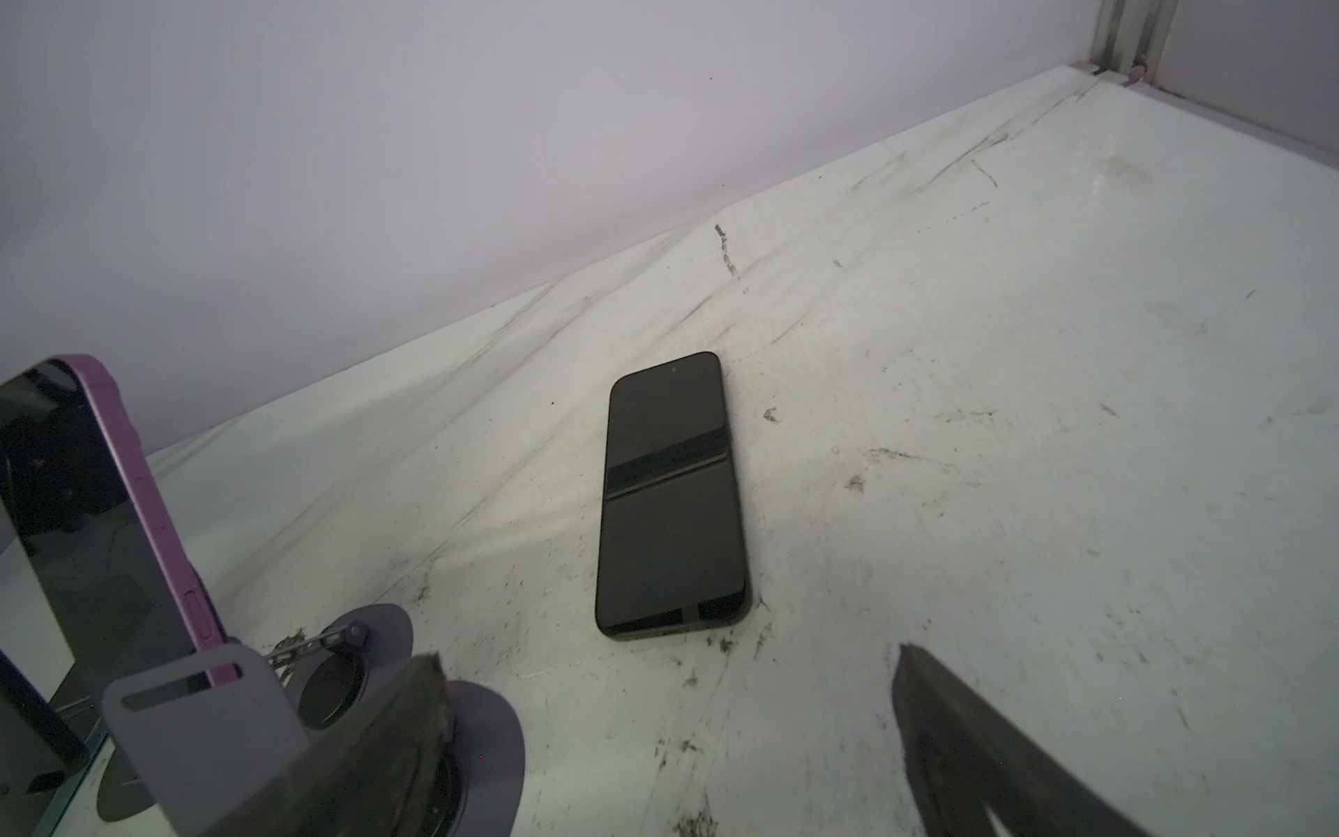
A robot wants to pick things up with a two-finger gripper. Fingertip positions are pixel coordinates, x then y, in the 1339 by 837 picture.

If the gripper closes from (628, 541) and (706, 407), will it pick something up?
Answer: No

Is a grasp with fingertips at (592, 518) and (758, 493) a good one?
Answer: Yes

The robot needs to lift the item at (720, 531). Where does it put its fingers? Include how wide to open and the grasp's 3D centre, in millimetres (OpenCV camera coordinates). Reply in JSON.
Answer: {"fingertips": [[593, 495], [753, 457]], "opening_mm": 90, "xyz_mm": [4, 36, 249]}

